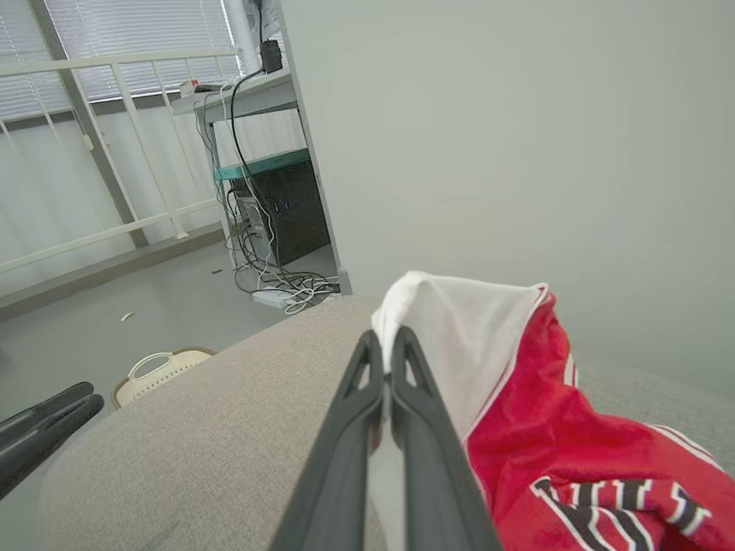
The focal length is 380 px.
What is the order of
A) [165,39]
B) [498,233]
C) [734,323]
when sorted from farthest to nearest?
1. [165,39]
2. [498,233]
3. [734,323]

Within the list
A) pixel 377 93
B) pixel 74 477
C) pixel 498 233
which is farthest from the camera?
pixel 377 93

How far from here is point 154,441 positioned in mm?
383

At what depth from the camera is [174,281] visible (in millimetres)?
1854

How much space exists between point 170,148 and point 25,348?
118.3 centimetres

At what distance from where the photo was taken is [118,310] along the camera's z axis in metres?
1.647

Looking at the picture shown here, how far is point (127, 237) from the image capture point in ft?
6.705

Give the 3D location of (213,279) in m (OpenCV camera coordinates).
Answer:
(-0.727, 0.023, 1.809)

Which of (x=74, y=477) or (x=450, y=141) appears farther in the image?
(x=450, y=141)

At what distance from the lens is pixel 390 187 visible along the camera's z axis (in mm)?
870

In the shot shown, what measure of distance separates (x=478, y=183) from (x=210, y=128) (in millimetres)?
1163

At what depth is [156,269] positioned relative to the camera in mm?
2036

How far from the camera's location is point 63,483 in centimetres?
36.1

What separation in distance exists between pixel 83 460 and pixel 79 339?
1.333m

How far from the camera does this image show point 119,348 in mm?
1351

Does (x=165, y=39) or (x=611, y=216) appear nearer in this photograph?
(x=611, y=216)

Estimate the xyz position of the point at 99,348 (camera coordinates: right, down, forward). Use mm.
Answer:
(-974, 266, 1370)

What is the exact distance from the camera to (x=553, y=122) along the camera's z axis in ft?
1.873

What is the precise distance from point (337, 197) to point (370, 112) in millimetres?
251

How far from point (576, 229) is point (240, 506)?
59.5 centimetres

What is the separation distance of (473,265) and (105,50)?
2.007 m

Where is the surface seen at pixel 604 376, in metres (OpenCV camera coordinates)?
(0.233, 0.100, 0.354)

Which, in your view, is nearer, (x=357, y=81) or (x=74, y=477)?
(x=74, y=477)
